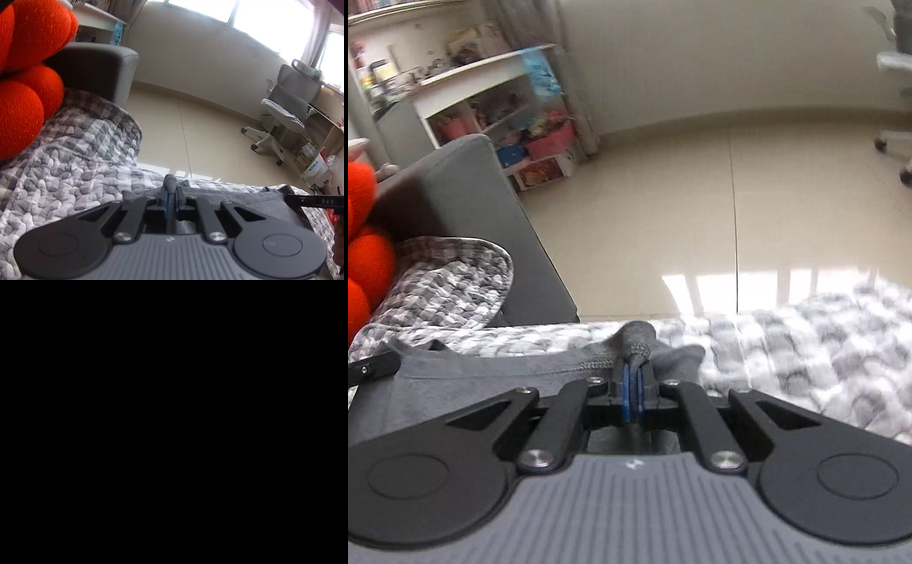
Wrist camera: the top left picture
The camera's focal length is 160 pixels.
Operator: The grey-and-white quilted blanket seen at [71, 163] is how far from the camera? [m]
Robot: 0.193 m
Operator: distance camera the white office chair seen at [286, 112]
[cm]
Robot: 114.0 cm
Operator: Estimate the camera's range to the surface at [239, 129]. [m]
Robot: 1.703 m
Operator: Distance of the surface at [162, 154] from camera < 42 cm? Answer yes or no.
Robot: no
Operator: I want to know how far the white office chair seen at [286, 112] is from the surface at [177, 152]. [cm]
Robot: 106.8 cm
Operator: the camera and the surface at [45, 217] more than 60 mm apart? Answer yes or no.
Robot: yes
